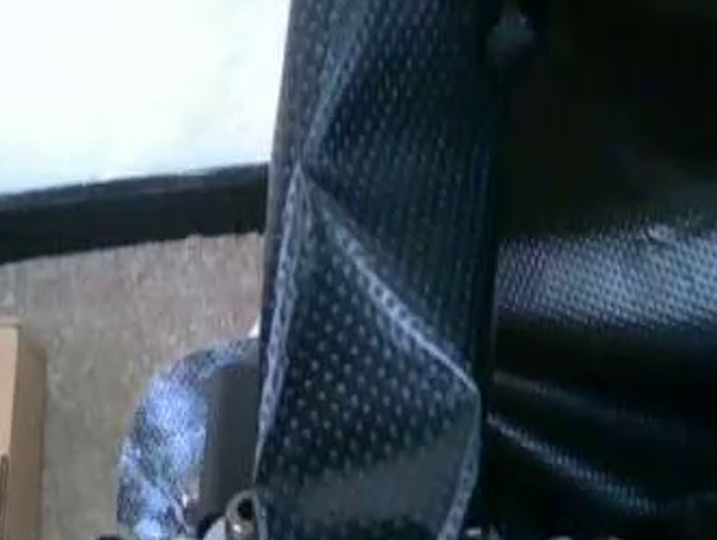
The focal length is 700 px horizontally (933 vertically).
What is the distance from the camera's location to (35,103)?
0.41m

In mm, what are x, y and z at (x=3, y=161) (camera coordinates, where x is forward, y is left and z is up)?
(438, 234, 55)

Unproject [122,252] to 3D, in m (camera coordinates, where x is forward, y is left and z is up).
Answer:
(0.509, 0.177, 0.010)

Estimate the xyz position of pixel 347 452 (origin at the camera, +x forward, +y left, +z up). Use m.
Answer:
(0.090, 0.002, -0.018)

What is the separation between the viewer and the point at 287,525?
0.09m

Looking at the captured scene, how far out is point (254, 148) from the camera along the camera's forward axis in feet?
1.57

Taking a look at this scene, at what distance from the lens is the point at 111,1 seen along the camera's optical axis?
36.4 cm

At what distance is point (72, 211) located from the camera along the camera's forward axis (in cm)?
47.6

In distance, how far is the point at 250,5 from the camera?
0.39 meters

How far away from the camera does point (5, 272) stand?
1.612ft

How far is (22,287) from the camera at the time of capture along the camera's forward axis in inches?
19.17

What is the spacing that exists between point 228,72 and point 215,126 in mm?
41

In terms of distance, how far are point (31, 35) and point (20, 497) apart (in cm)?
19.9

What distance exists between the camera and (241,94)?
43.5 cm

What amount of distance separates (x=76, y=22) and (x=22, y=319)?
0.618 feet
